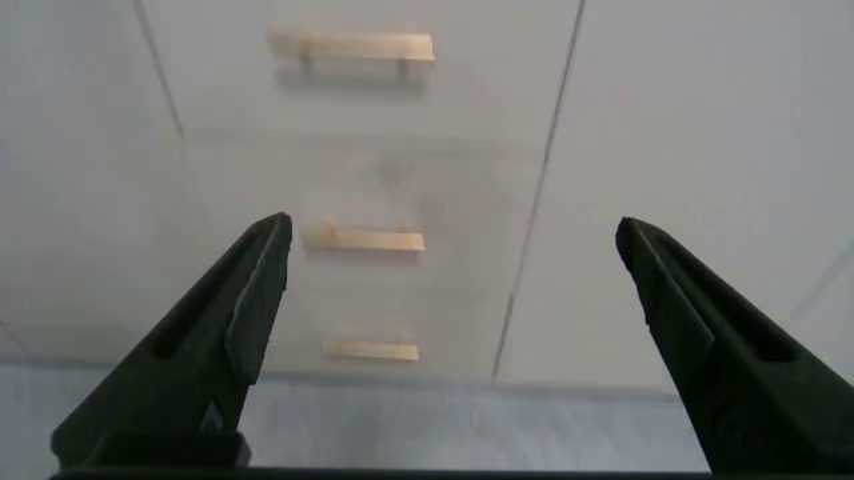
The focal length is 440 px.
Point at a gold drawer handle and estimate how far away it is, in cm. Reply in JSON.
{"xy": [342, 348], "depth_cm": 71.1}
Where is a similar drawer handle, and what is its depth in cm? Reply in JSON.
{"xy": [327, 238], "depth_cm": 56.2}
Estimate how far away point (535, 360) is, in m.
0.748
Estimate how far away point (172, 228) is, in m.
0.567
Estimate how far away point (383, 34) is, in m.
0.409
